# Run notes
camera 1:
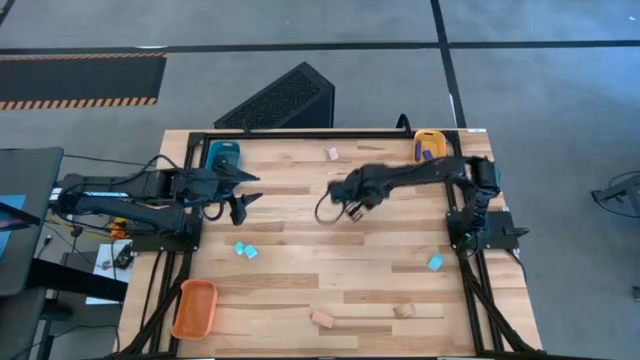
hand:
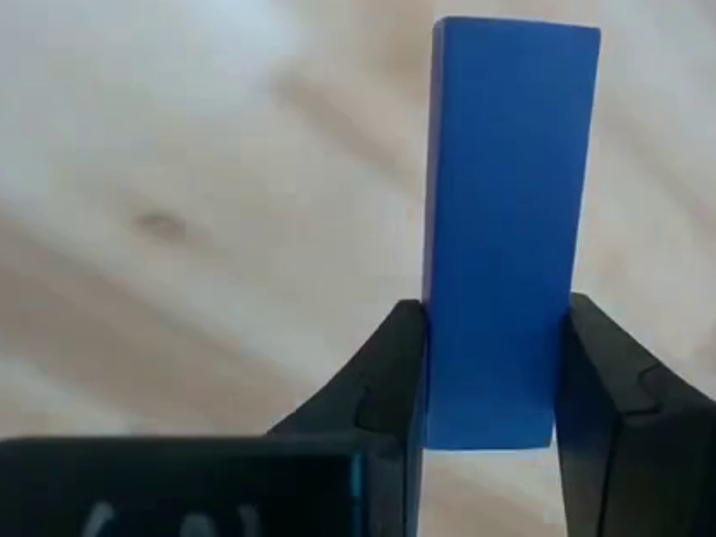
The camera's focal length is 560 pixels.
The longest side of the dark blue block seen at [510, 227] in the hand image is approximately 71 mm.
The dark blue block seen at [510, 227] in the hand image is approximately 24 mm in width.
